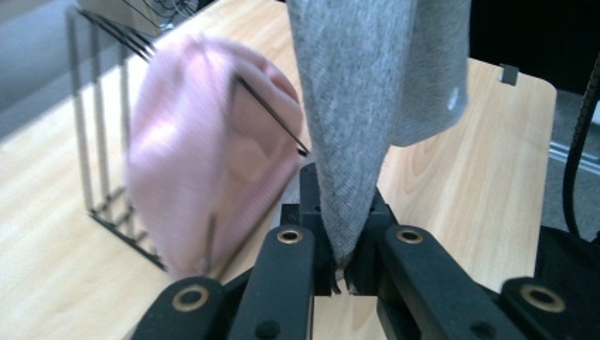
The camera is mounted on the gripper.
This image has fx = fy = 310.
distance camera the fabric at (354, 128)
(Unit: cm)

6.8 cm

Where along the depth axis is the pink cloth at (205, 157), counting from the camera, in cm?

17.7 cm

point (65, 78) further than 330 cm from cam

no

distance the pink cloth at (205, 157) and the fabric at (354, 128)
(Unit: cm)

12.7 cm

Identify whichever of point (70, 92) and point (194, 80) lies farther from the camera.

point (70, 92)

